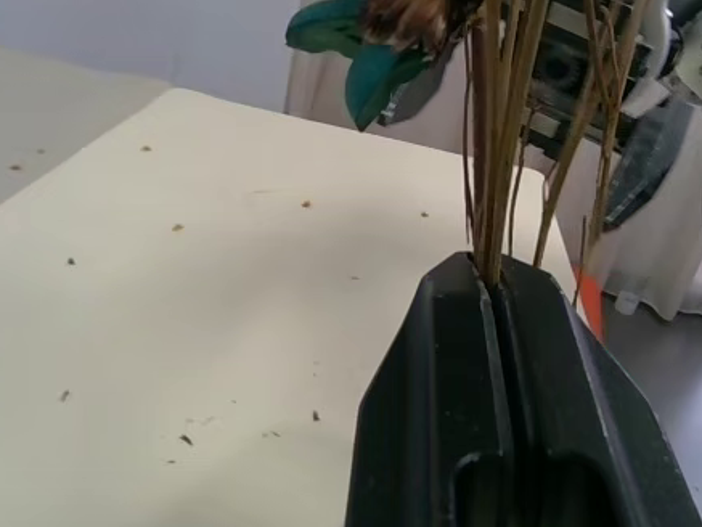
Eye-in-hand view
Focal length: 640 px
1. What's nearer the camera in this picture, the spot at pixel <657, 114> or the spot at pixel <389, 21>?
spot at pixel <389, 21>
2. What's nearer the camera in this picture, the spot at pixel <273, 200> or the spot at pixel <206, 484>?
spot at pixel <206, 484>
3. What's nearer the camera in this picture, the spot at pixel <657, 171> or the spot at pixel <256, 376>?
spot at pixel <657, 171>
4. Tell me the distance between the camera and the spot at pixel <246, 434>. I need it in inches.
11.7
